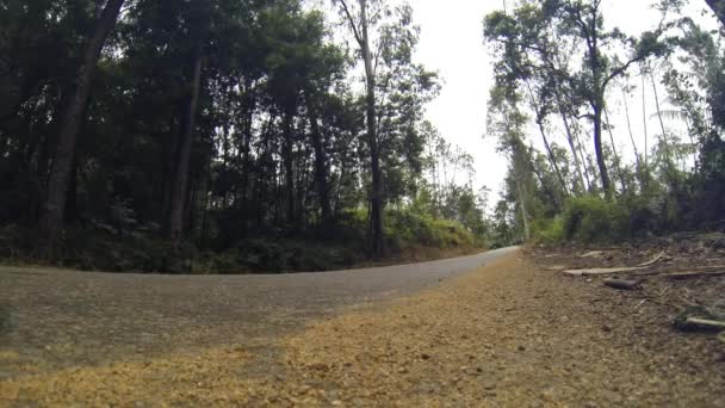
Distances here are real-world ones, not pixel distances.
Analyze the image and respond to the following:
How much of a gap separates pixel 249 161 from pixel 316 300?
13.6 meters

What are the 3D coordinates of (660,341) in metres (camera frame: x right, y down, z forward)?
(1.62, 0.75, 2.29)

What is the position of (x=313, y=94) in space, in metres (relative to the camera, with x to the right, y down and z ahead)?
(-2.04, -4.50, 17.28)

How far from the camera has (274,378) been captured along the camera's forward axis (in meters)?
2.10

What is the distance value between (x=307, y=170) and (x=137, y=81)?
24.6 ft

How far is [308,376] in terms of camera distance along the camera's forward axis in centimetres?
214

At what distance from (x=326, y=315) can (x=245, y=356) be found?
1538 millimetres

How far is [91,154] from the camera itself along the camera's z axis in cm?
1490

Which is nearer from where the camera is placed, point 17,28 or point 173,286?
point 173,286

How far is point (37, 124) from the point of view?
46.2ft

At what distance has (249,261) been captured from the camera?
1245 cm

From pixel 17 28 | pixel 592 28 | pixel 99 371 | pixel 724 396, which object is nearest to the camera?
pixel 724 396

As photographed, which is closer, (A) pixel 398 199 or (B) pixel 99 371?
(B) pixel 99 371

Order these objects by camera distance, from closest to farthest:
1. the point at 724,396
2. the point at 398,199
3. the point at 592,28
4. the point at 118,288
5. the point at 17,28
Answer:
1. the point at 724,396
2. the point at 118,288
3. the point at 17,28
4. the point at 592,28
5. the point at 398,199

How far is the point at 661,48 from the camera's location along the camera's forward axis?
44.3 feet

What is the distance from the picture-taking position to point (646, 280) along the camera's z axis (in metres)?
3.89

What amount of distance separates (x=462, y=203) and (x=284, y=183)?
32019 millimetres

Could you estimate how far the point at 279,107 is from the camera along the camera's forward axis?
1722 centimetres

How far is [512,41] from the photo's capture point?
1577 centimetres

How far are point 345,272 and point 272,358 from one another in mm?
7250

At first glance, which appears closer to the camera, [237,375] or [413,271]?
[237,375]

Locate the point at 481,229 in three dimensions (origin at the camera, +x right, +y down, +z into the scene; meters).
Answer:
(12.42, 2.68, 43.84)

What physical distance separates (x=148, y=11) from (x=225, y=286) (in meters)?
11.3
